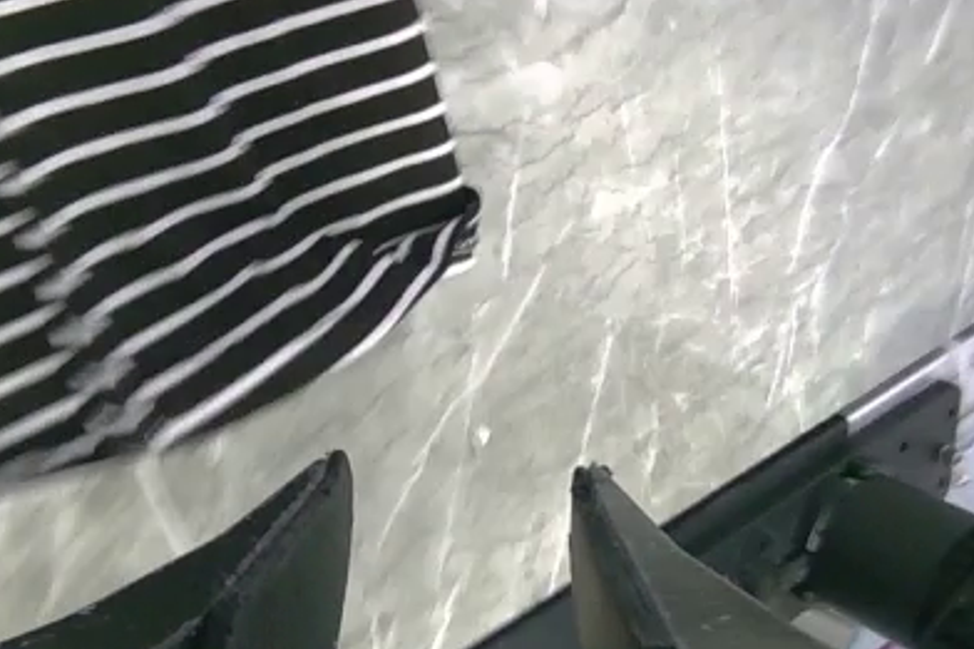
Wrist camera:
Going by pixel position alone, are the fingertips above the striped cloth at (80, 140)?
No
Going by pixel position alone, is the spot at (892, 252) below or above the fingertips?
Above
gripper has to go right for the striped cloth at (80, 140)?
No
